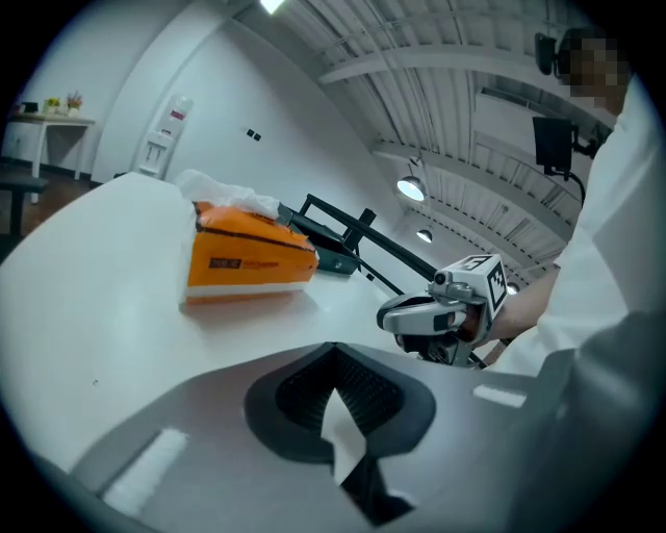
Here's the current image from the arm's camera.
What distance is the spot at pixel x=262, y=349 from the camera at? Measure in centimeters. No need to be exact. Roughly 12 centimeters
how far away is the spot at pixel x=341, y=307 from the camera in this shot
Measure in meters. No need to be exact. Roughly 0.28 meters
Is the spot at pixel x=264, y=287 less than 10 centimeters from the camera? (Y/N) N
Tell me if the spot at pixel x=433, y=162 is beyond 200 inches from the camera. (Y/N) N
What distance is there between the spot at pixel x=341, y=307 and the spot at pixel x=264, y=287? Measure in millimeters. Roughly 157 millimeters
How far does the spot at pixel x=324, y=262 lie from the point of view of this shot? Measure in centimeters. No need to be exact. Roughly 39 centimeters
